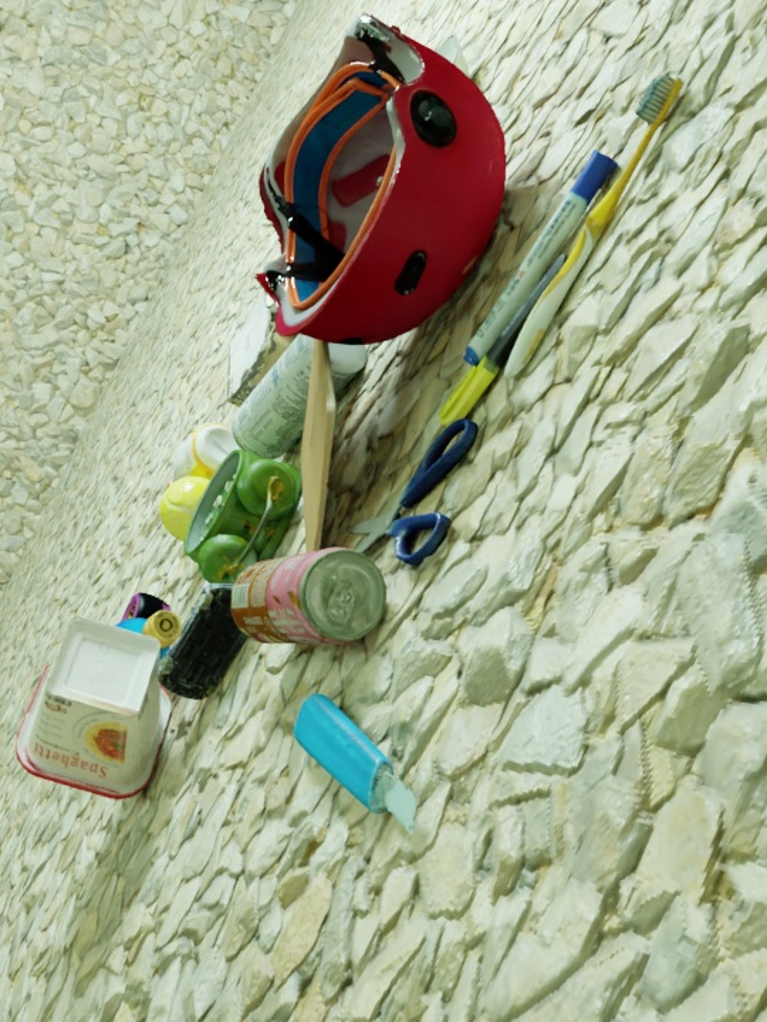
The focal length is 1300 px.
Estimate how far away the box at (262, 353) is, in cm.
129.6
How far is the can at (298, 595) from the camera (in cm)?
83.3
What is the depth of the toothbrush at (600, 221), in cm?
74.2
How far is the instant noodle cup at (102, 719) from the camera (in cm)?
106.4
